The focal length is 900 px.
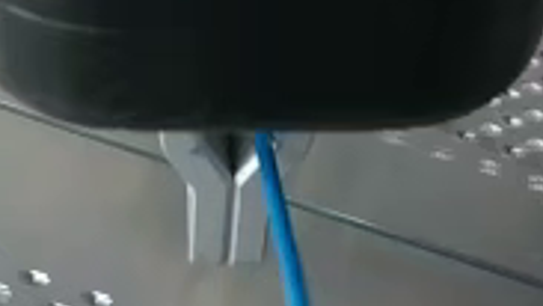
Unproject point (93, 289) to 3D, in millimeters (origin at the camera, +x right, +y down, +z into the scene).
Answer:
(-54, 42, 271)

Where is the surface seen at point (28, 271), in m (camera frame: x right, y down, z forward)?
(-0.074, 0.036, 0.268)

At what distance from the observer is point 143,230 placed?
29.4 cm

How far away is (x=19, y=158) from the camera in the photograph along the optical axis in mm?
299

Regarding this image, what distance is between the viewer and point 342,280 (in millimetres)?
305

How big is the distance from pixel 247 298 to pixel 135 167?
0.063 meters

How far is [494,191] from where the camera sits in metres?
0.363

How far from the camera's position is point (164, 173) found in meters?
0.316

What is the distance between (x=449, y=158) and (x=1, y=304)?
191 mm

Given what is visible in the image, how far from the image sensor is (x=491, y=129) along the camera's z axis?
0.394 meters

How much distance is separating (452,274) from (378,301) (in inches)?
1.35

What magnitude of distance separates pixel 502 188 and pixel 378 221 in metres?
0.062

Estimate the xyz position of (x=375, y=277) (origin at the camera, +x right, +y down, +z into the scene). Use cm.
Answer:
(3.5, 4.2, 31.1)

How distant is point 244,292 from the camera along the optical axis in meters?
0.289

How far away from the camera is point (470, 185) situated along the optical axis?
0.361 m

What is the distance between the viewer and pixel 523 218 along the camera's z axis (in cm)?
35.7
